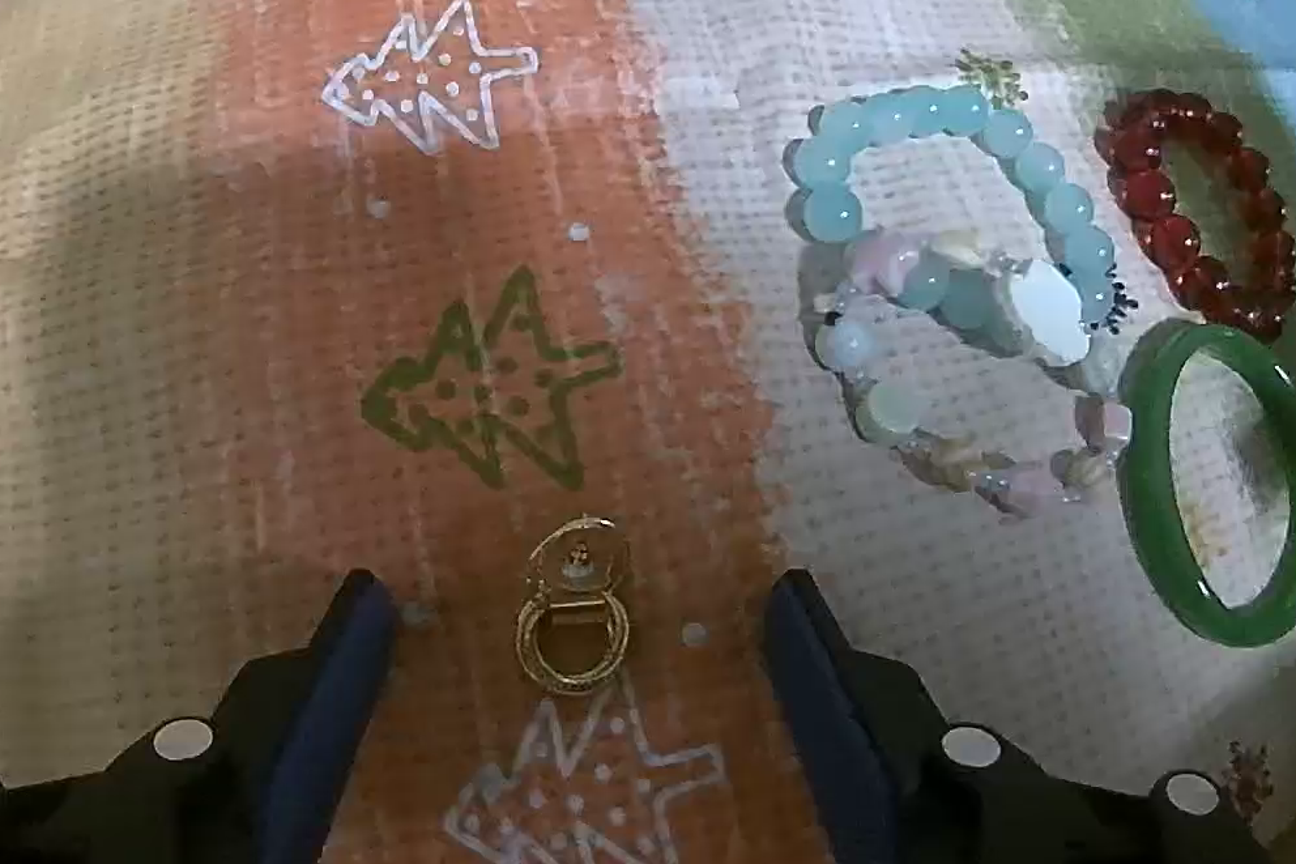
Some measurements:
how long is the gold earring actually, not in the image
A rough figure will do. -> 3 centimetres.
How far away does the cloth sit from the point where this was shot? A rough figure will do. -> 14 centimetres.
depth from camera for the gold earring
A rough figure will do. -> 12 centimetres.
